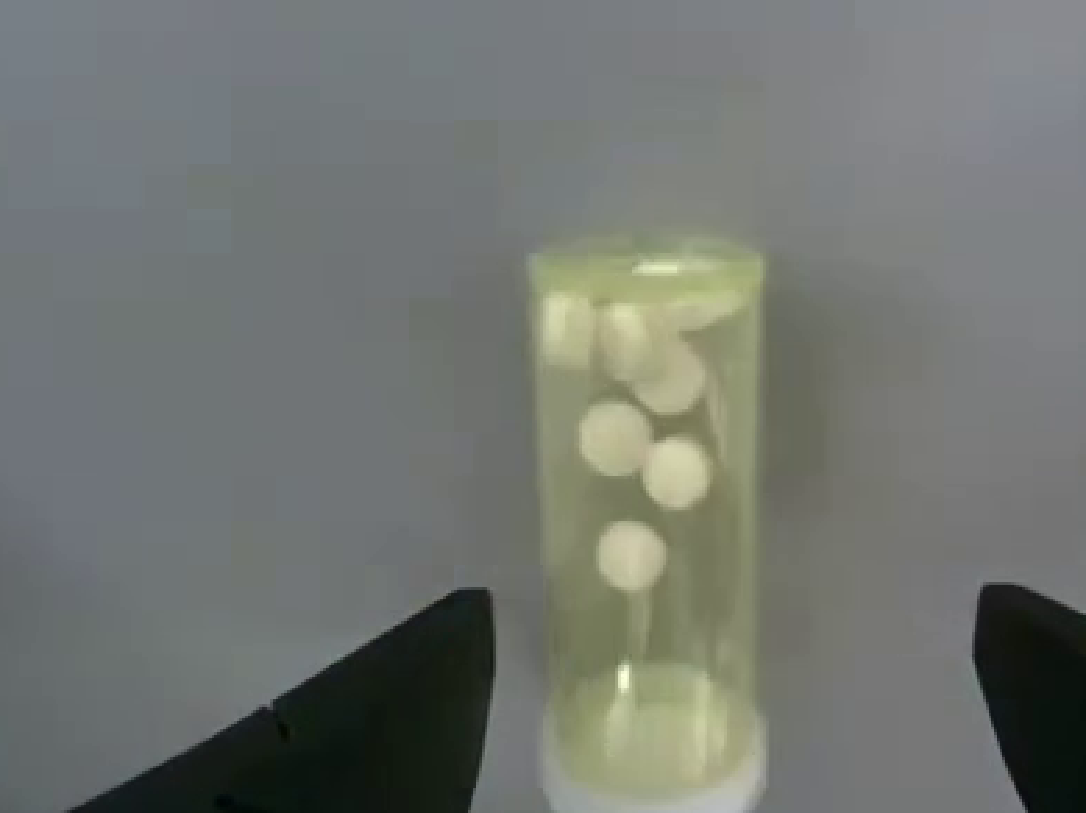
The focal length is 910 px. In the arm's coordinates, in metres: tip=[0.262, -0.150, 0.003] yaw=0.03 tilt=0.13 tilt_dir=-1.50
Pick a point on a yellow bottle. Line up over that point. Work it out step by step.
Yellow bottle: pixel (652, 530)
Spot straight below the gripper: (760, 638)
Offset right in the picture ≈ -0.013 m
Offset up in the picture ≈ 0.015 m
Picture right, in the arm's axes = (cos(yaw), sin(yaw)) = (cos(0.03), sin(0.03)) = (1.000, 0.030)
Picture up, in the arm's axes = (-sin(yaw), cos(yaw)) = (-0.030, 1.000)
Move = offset right · picture right + offset up · picture up = -0.013 · (1.000, 0.030) + 0.015 · (-0.030, 1.000) = (-0.013, 0.015) m
New position = tip + move = (0.262, -0.150) + (-0.013, 0.015) = (0.249, -0.135) m
Distance to move = √((-0.013)² + 0.015²) = 0.01985 m
Lined up before the move (within 0.02 m)? 0.01985 < 0.02, so yes
